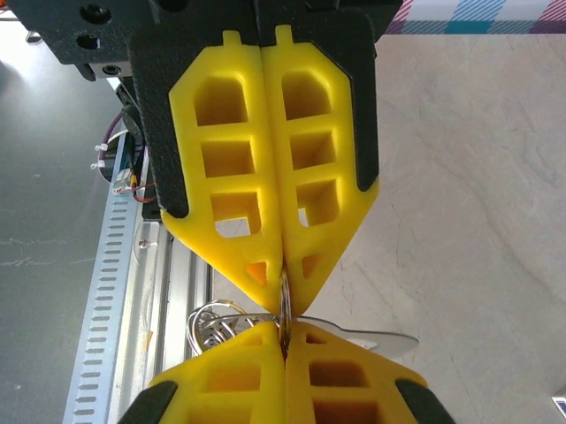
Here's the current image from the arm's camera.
Find the distance between the flat silver blade @ x=371, y=336 and the camera.
=> 37.4 cm
Not the pixel distance, the real one: how far is the flat silver blade @ x=371, y=336 from the spot at pixel x=376, y=293?
=> 4.8 cm
Along the viewing direction, how far away is the spot at pixel x=256, y=124?
=> 7.4 cm
Length of the straight line joining the spot at pixel x=65, y=358 and the spot at pixel x=510, y=276?
=> 50.6 cm
Which would the camera see as farther away: the spot at pixel x=510, y=276 or the spot at pixel x=263, y=234?
=> the spot at pixel x=510, y=276
